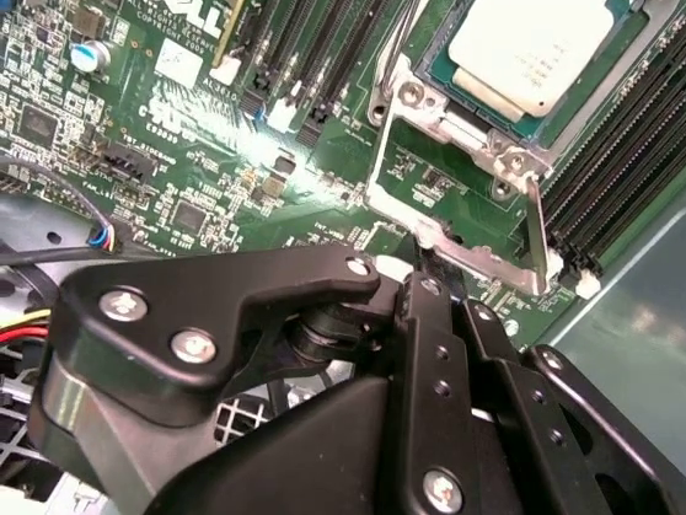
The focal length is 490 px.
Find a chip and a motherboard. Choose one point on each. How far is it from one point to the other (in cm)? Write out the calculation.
Chip: at (189, 218), depth ~ 19.2 cm
Motherboard: at (216, 118), depth ~ 17.3 cm
Offset in the image plane ~ 3.7 cm
Depth offset = 19.2 - 17.3 = 1.9 cm
Total distance = sqrt(offset in the image plane**2 + depth offset**2) = sqrt(3.7**2 + 1.9**2) = 4.2 cm
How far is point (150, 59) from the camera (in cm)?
16.2
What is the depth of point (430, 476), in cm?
6.5
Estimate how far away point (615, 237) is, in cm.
20.0
